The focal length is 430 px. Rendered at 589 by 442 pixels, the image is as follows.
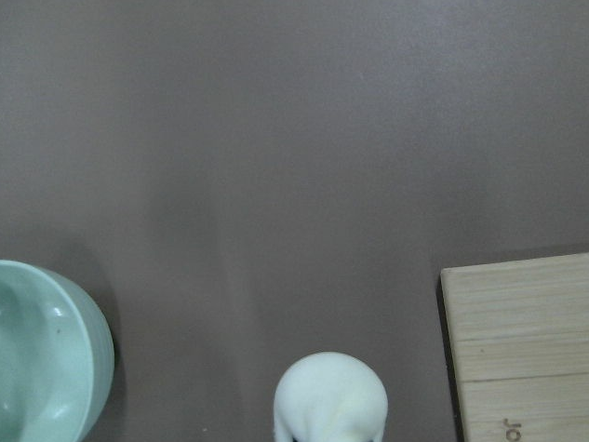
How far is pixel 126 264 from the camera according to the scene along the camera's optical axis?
311 millimetres

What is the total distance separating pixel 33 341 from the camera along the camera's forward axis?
31.4cm

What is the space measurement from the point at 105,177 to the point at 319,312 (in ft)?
0.611

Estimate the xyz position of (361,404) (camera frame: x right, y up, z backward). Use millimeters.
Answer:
(22, -61, -144)

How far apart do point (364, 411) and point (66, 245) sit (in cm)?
26.8

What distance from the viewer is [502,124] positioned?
272 millimetres

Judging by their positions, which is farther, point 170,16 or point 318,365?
point 170,16

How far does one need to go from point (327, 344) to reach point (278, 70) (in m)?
0.191

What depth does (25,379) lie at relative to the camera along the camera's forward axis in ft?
1.020

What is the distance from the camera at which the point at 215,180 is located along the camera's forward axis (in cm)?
30.4

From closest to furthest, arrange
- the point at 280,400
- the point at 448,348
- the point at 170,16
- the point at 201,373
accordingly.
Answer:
the point at 280,400
the point at 448,348
the point at 201,373
the point at 170,16

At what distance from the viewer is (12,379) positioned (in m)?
0.311

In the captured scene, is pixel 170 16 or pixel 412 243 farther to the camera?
pixel 170 16

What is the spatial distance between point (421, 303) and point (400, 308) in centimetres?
1.4

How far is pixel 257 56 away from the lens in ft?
1.007

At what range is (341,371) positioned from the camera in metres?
0.154

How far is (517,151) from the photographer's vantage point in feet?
0.883

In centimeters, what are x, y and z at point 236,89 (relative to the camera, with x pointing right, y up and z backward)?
(-4.1, 9.4, -30.7)

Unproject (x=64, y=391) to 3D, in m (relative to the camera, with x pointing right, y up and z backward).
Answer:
(-0.164, -0.122, -0.307)

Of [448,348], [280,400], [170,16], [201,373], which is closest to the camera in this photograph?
[280,400]

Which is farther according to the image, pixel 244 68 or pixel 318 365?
pixel 244 68

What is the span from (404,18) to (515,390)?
0.797ft

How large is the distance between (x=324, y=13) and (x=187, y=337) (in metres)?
0.245
